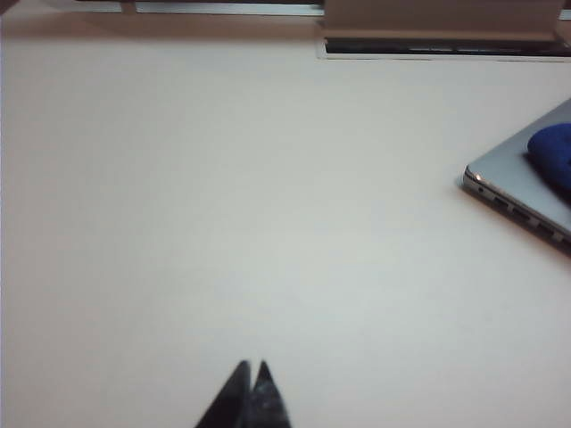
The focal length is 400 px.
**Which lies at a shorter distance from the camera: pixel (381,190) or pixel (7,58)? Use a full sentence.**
In this photo, of pixel (381,190) and pixel (7,58), the one closer to the camera is pixel (381,190).

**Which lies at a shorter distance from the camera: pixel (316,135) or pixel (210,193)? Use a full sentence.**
In this photo, of pixel (316,135) and pixel (210,193), the one closer to the camera is pixel (210,193).

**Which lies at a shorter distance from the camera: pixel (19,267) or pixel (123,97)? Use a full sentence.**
In this photo, of pixel (19,267) and pixel (123,97), the one closer to the camera is pixel (19,267).

